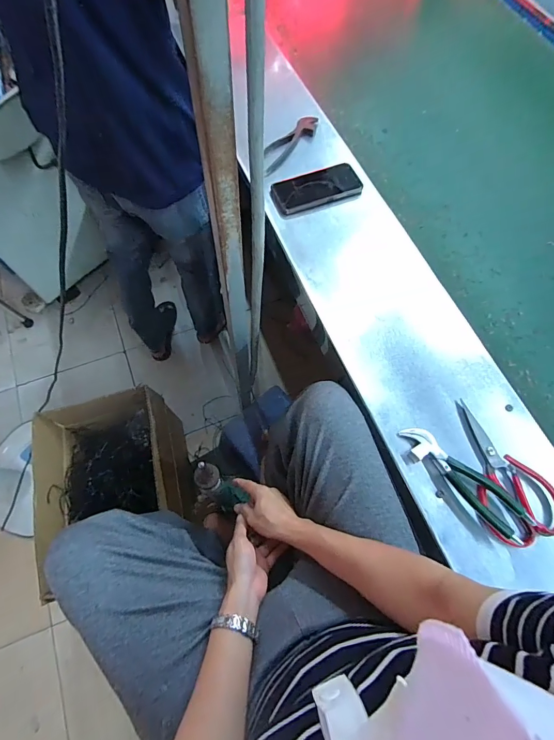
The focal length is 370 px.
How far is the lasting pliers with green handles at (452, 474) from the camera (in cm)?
51.7
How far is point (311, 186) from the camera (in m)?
0.723
